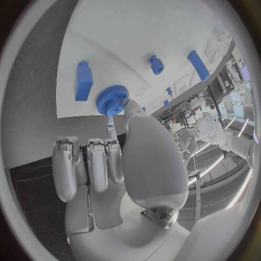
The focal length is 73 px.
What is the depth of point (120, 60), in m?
0.066
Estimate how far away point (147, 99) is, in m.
0.200
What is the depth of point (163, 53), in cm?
6.0
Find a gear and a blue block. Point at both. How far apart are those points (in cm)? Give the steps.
Gear: at (112, 101), depth ≈ 10.8 cm
Blue block: at (83, 81), depth ≈ 4.5 cm
Gap across the image ≈ 1.3 cm
Depth gap = 10.8 - 4.5 = 6.3 cm
Straight-line distance = √(gap across the image² + depth gap²) = √(1.3² + 6.3²) = 6.4 cm
